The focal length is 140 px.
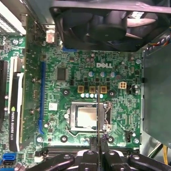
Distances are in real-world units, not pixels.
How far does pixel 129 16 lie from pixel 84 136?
182mm

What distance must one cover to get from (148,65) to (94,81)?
9.4 centimetres

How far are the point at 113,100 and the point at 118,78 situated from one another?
0.036m

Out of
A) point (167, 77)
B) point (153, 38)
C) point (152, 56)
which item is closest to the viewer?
point (153, 38)

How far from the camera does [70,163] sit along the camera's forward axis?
0.101m

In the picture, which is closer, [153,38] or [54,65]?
[153,38]

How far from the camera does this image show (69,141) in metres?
0.227

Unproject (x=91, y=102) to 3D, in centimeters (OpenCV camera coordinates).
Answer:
(0.9, 2.7, 22.6)

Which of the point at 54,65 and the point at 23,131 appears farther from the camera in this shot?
the point at 54,65

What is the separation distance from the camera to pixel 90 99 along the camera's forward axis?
227mm

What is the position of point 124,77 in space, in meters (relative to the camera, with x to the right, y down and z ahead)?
(0.065, -0.013, 0.235)

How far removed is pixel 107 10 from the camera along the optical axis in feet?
0.306

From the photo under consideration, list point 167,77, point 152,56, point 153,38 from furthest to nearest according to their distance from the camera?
1. point 152,56
2. point 167,77
3. point 153,38

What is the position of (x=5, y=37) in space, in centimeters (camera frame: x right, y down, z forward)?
(-12.9, -7.7, 23.2)

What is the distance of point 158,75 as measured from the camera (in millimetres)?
200

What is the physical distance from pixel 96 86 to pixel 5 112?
15.0 centimetres

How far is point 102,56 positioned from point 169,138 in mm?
151

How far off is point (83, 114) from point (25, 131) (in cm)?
9.0

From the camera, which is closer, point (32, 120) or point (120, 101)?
point (32, 120)

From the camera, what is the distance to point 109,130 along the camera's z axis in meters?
0.225

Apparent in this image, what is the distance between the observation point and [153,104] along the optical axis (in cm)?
20.9

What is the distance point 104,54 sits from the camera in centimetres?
23.5

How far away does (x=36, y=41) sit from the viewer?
19.0 centimetres
